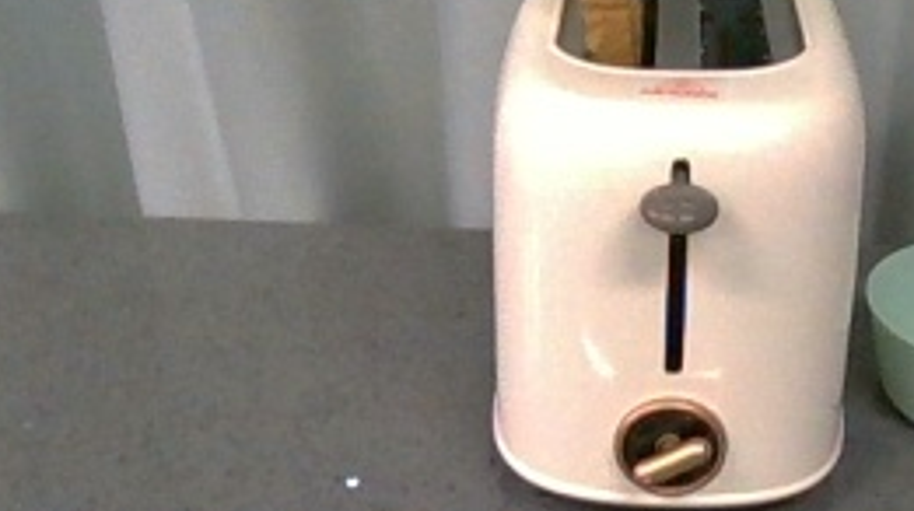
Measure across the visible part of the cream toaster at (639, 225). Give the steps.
Physical span ≈ 12.2 cm
Edges: (495, 225), (856, 225)
Apparent span = 856 − 495 = 361 px
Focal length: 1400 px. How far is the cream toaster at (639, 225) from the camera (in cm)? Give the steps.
Distance from the camera = focal length × physical span ÷ apparent span = 1400 × 12.2 ÷ 361 = 47.3 cm
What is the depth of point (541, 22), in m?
0.51
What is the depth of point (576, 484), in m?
0.51
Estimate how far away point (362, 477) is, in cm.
55.4
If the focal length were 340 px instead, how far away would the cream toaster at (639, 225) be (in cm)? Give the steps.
Distance from the camera = focal length × physical span ÷ apparent span = 340 × 12.2 ÷ 361 = 11.5 cm
